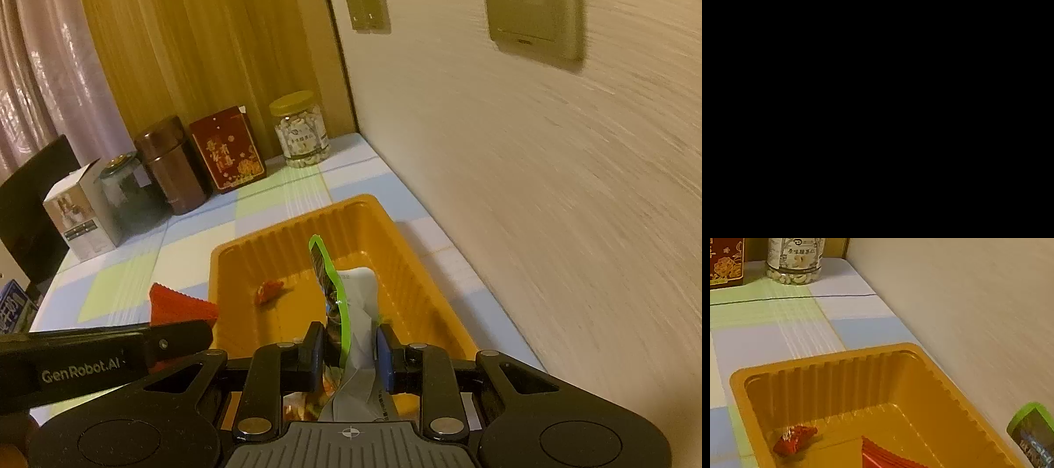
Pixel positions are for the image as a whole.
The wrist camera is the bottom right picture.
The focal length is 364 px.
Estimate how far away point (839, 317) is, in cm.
53.9
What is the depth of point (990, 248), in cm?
39.5
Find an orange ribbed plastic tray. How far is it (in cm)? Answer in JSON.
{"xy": [827, 365], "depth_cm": 35.5}
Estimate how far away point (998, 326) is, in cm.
41.2
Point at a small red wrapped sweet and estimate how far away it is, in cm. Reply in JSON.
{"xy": [793, 439], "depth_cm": 33.1}
